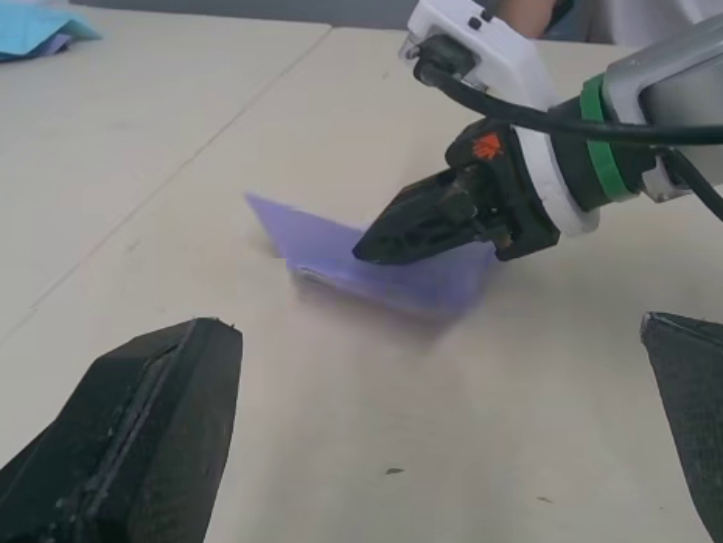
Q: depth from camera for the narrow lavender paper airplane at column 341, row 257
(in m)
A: 0.320
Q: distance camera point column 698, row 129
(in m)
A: 0.196
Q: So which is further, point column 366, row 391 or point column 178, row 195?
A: point column 178, row 195
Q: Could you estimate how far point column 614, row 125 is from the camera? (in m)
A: 0.199
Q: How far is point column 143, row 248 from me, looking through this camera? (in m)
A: 0.380
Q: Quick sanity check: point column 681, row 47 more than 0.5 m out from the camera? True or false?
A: False
